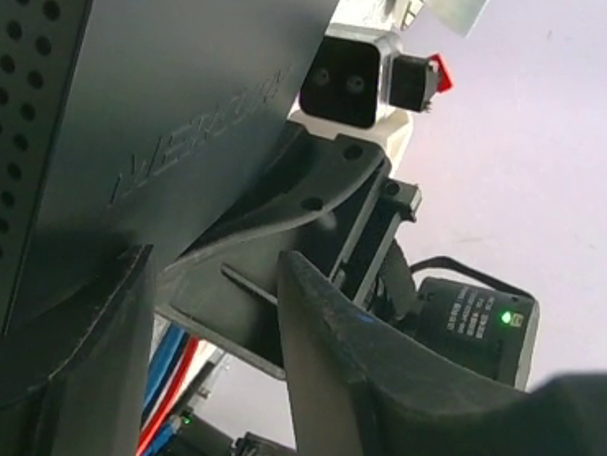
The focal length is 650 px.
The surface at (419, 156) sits 76 cm from the camera.
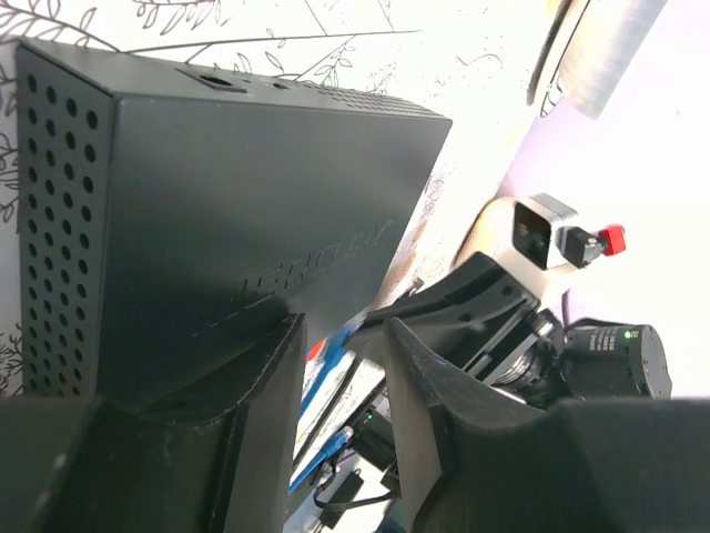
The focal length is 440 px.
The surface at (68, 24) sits 7 cm from the camera.
